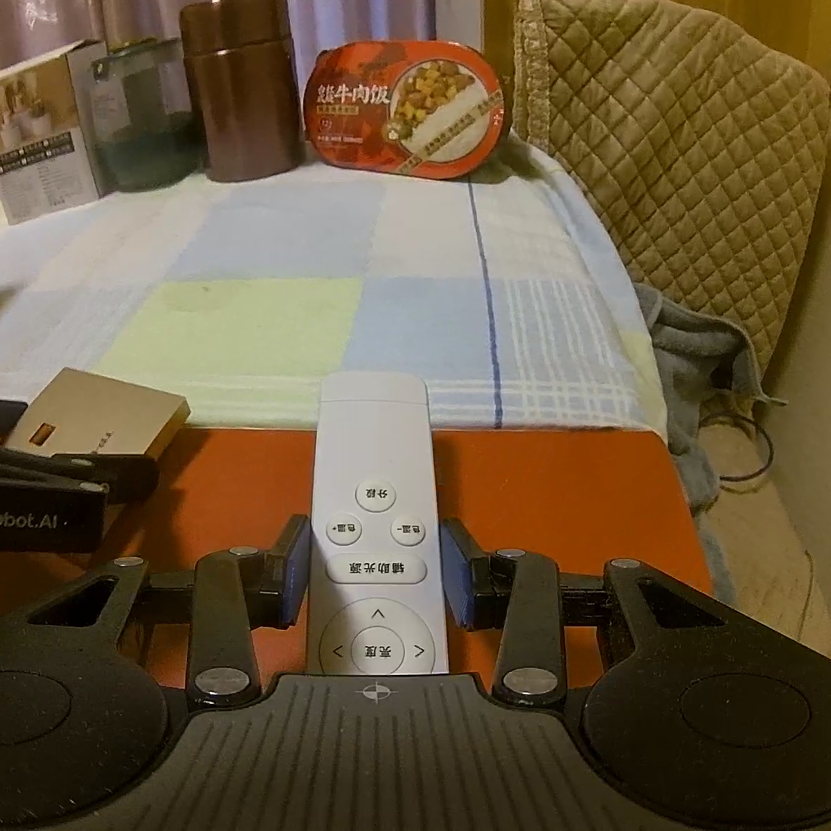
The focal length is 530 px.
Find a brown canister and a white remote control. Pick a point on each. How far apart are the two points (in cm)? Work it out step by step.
Brown canister: at (237, 45), depth ~ 39.3 cm
White remote control: at (375, 616), depth ~ 12.0 cm
Difference in the image plane ~ 40.4 cm
Depth difference = 39.3 - 12.0 = 27.3 cm
Straight-line distance = sqrt(difference in the image plane**2 + depth difference**2) = sqrt(40.4**2 + 27.3**2) = 48.8 cm
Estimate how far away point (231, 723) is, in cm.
5.0
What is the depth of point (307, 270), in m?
0.330
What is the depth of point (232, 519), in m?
0.195
